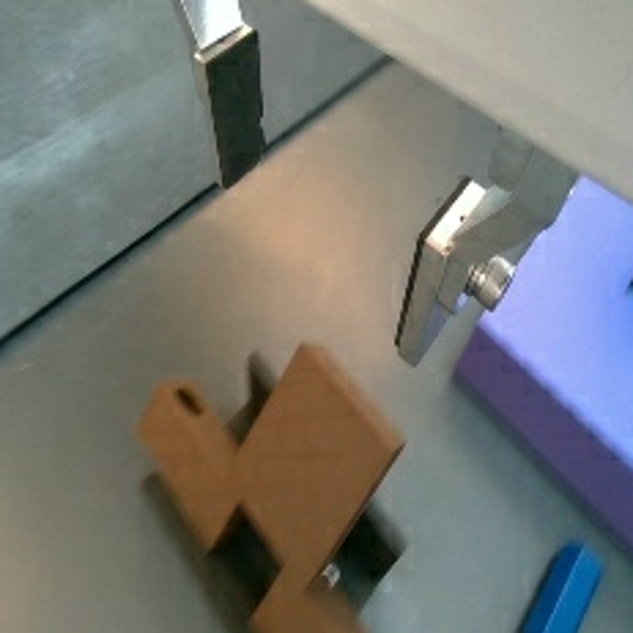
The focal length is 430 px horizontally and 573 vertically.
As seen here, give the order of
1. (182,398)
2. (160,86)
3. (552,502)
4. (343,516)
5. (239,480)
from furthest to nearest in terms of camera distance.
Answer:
(160,86), (552,502), (182,398), (239,480), (343,516)

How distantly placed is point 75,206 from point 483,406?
1.070 ft

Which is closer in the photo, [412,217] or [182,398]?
[182,398]

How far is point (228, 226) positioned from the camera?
0.369 metres

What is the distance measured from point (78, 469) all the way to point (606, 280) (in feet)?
1.222

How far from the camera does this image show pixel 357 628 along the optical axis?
215 millimetres

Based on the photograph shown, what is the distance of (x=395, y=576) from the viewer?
25.8cm

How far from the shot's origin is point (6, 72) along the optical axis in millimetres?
294

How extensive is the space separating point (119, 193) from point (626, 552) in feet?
1.333

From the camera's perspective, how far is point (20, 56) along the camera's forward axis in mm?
298

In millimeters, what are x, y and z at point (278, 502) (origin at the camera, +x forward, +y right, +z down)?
(211, -19, 70)

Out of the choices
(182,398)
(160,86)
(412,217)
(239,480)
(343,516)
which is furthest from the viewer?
(412,217)

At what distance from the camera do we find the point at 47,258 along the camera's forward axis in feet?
1.009

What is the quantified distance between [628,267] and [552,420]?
0.379 feet

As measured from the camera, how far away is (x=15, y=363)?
11.51 inches

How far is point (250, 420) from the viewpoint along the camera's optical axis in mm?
285

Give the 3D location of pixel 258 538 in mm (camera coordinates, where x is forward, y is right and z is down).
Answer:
(251, -34, 99)

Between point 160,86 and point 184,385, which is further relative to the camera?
point 160,86

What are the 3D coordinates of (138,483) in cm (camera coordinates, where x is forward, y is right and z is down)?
(26.6, -11.4, 8.0)

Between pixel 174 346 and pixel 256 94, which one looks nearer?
pixel 256 94

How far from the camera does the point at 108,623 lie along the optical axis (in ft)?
0.755

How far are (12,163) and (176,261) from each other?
0.411 ft

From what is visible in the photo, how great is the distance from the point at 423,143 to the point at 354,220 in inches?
4.56
